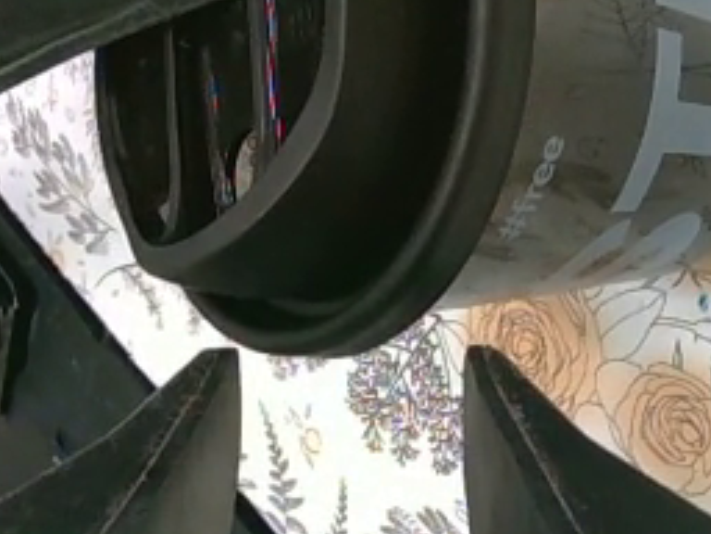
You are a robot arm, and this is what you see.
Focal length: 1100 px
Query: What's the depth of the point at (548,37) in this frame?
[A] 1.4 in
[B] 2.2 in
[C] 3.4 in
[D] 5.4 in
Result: D
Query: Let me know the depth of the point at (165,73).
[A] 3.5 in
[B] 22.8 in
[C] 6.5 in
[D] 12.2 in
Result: C
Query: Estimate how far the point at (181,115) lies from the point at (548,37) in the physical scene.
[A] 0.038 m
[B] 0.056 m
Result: B
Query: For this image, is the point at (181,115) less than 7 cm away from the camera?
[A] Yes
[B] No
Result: B
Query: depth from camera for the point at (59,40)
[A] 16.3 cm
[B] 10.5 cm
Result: A
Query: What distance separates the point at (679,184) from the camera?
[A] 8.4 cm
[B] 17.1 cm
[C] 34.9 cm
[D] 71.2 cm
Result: B
